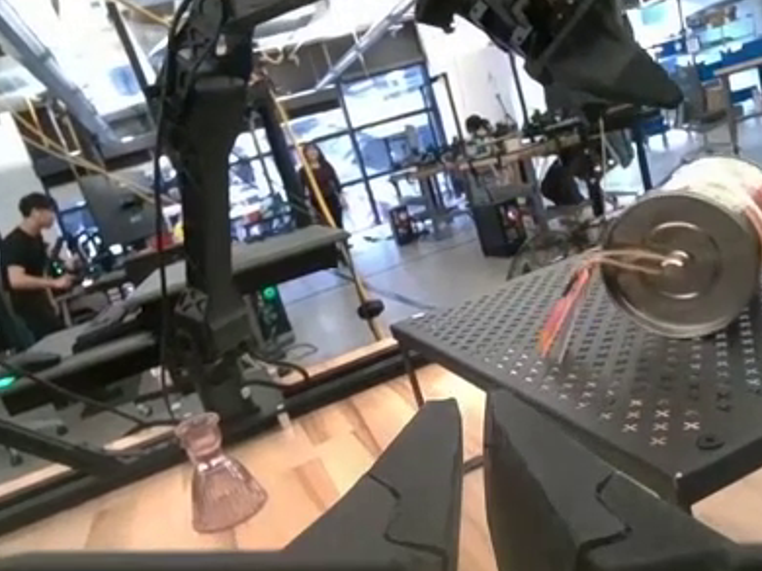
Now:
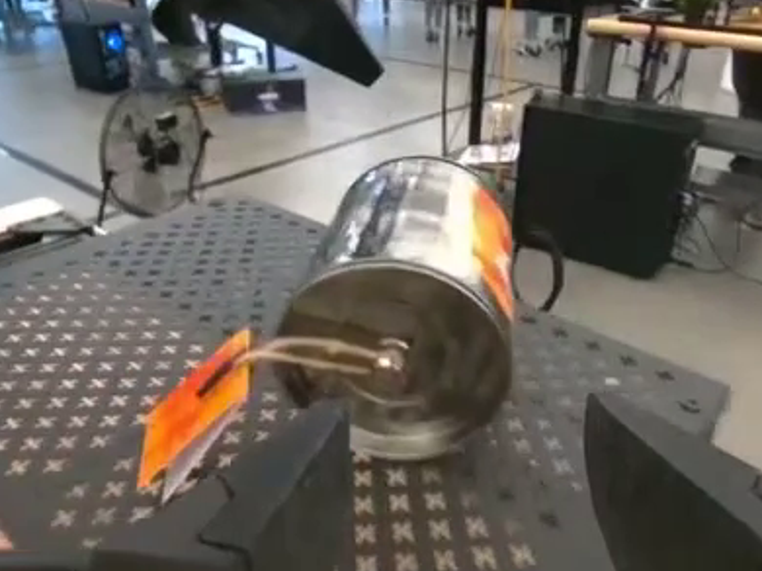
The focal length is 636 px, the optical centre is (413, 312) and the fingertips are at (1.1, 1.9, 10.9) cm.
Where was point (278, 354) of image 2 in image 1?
[603, 259]
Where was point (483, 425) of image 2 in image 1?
[743, 318]
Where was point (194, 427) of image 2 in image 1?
[562, 315]
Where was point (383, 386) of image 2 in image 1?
[671, 285]
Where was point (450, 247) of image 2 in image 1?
[718, 187]
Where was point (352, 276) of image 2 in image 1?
[647, 205]
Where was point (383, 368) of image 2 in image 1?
[669, 265]
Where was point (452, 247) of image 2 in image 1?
[719, 187]
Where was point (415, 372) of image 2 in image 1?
[694, 276]
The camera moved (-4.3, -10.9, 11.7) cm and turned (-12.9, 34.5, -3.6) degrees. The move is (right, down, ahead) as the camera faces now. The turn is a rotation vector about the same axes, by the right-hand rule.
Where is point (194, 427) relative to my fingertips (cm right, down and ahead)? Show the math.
Same point in image 1: (562, 315)
Lens distortion: small
Without the rotation = (562, 315) rotated by (12.9, -34.5, 3.6) degrees = (167, 159)
Disparity in y = 159 - 427 = -268 px
Pixels from centre = 159 - 312 = -153 px
Depth = (focal length * move down - pixels from centre * move ahead) / disparity = (636 * (-10.9) - (-153) * 11.7) / (-268) = (-6932.4 - (-1790.1)) / (-268) = -5142.3 / (-268) = 19.2 cm
Right of the camera = (x - centre x) * depth / focal length = (194 - 413) * 19.2 / 636 = -6.6 cm
Down from the camera = (y - centre y) * depth / focal length = (427 - 312) * 19.2 / 636 = 3.5 cm
Offset = (right, down, depth) - fingertips = (-6.6, 3.5, 19.2) - (1.1, 1.9, 10.9) = (-7.7, 1.6, 8.3) cm
Between the fingers? no
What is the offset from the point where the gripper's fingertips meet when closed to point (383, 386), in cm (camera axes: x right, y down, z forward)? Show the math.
Same point in image 1: (671, 285)
Lens distortion: small
Without the rotation = (671, 285) rotated by (12.9, -34.5, 3.6) degrees = (279, 143)
Disparity in y = 143 - 386 = -243 px
Pixels from centre = 143 - 312 = -169 px
Depth = (focal length * move down - pixels from centre * move ahead) / disparity = (636 * (-10.9) - (-169) * 11.7) / (-243) = (-6932.4 - (-1977.3)) / (-243) = -4955.1 / (-243) = 20.4 cm
Right of the camera = (x - centre x) * depth / focal length = (383 - 413) * 20.4 / 636 = -1.0 cm
Down from the camera = (y - centre y) * depth / focal length = (386 - 312) * 20.4 / 636 = 2.4 cm
Offset = (right, down, depth) - fingertips = (-1.0, 2.4, 20.4) - (1.1, 1.9, 10.9) = (-2.1, 0.5, 9.5) cm
Between the fingers? no
